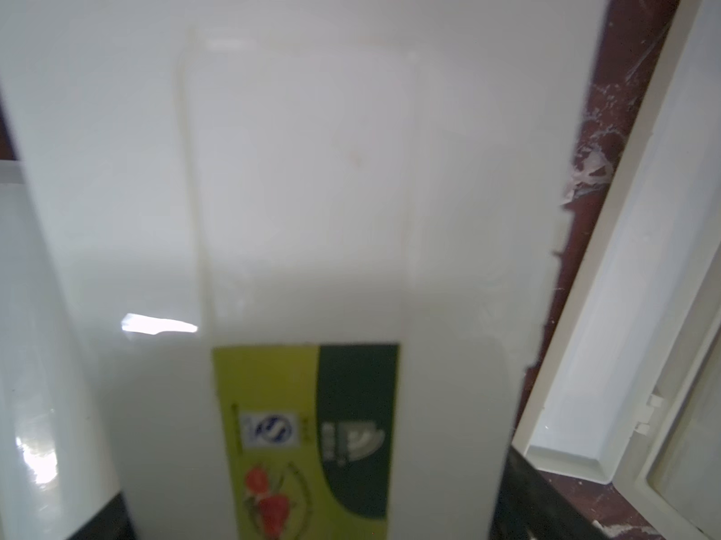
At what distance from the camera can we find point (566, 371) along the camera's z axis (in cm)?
23.9

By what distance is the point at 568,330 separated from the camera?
234 millimetres

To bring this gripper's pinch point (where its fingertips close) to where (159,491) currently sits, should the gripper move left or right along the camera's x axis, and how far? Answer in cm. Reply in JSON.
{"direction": "left", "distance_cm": 3.6}

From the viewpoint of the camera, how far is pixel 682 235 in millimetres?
228

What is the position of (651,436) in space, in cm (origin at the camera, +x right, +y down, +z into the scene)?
(20.7, 11.1, 23.7)

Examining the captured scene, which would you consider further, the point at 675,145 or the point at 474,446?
the point at 675,145

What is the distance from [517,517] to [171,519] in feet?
0.249

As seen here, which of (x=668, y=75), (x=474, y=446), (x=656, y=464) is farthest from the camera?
(x=656, y=464)

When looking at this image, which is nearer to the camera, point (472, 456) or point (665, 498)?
point (472, 456)

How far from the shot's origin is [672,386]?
0.233 m

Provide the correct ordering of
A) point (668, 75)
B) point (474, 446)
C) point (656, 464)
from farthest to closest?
point (656, 464) > point (668, 75) > point (474, 446)

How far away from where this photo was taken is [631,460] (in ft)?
0.804

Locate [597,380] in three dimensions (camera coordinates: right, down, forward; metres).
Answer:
(0.175, 0.077, 0.243)

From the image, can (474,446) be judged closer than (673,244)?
Yes

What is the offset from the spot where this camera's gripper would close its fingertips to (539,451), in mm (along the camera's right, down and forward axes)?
(144, 81, 153)

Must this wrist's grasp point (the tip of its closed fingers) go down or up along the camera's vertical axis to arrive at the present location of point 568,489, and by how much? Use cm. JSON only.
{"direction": "down", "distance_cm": 11.5}

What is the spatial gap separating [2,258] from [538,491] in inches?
10.29

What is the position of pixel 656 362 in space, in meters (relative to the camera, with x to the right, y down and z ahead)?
(0.216, 0.063, 0.243)

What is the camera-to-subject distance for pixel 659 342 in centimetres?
24.1

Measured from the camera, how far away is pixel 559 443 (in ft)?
0.818

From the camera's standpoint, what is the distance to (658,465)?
231 millimetres

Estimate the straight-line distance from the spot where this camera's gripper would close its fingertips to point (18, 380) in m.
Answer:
0.207

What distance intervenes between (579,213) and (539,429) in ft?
0.501

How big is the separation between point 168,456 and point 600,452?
1.018ft

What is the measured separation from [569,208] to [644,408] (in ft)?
0.484

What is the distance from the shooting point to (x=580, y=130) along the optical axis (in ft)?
0.702

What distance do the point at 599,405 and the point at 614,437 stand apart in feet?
0.087
